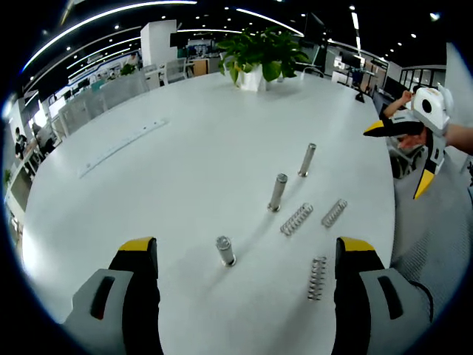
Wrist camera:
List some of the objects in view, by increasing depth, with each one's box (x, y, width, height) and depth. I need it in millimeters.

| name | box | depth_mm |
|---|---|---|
| silver metal pin | [216, 236, 20, 31] | 110 |
| metal spring | [307, 257, 20, 44] | 130 |
| metal spring | [280, 203, 33, 33] | 179 |
| metal spring | [321, 199, 26, 29] | 180 |
| silver metal pin | [268, 173, 19, 39] | 192 |
| silver metal pin | [298, 143, 18, 35] | 241 |
| green potted plant | [217, 27, 91, 64] | 462 |
| white chair | [143, 64, 17, 25] | 1972 |
| white chair | [163, 58, 23, 27] | 2290 |

